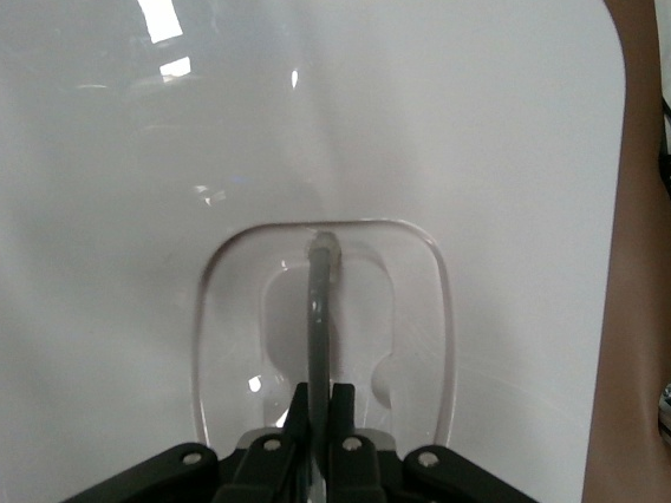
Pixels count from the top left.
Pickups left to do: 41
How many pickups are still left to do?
41 pickups
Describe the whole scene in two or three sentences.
A black gripper reaches in from the bottom of the view, with a narrow grey strip running up between its fingers. Beyond it is a clear, rounded-square item on a glossy white surface that shows bright reflections. A brown area runs down the right side, past the curved edge of the white surface.
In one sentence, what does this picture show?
It shows a black gripper over a shiny white surface, next to a see-through item with rounded corners.
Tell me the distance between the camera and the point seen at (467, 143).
about 6.4 inches
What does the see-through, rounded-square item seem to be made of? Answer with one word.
Plastic
